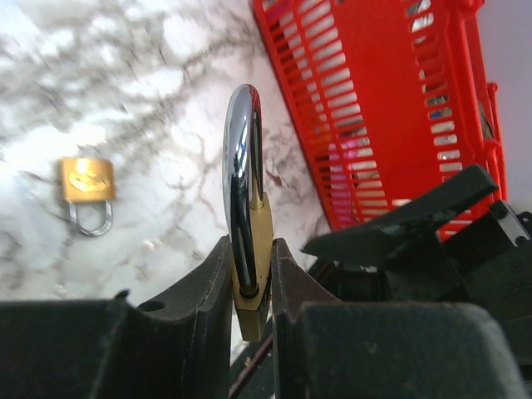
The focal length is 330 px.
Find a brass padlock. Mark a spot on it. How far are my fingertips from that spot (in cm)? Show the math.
Where the fingertips would meet: pixel (254, 244), depth ≈ 14.9 cm
Brass padlock: pixel (87, 179), depth ≈ 23.7 cm
Forward = object depth − fingertip depth = 23.7 − 14.9 = 8.8 cm
Right of the fingertips ≈ -12.6 cm
Down from the fingertips ≈ -3.7 cm
Distance = √(forward² + right² + down²) = √(8.8² + (-12.6)² + (-3.7)²) = 15.8 cm
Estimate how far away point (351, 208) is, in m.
0.492
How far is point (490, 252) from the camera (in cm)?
19.6
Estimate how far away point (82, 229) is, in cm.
23.8
